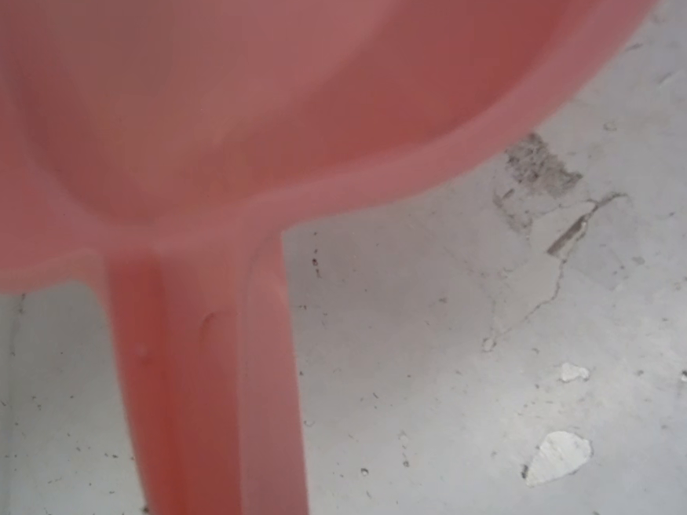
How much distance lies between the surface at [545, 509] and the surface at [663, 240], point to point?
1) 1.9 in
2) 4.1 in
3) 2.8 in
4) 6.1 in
3) 2.8 in
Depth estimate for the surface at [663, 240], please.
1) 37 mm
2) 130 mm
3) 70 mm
2) 130 mm
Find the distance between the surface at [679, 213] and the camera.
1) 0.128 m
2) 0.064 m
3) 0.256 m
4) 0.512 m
1) 0.128 m
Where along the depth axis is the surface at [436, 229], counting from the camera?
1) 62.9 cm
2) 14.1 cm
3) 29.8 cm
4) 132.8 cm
2) 14.1 cm
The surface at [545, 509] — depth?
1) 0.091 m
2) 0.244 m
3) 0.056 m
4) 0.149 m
4) 0.149 m
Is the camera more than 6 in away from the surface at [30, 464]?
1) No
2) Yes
2) Yes
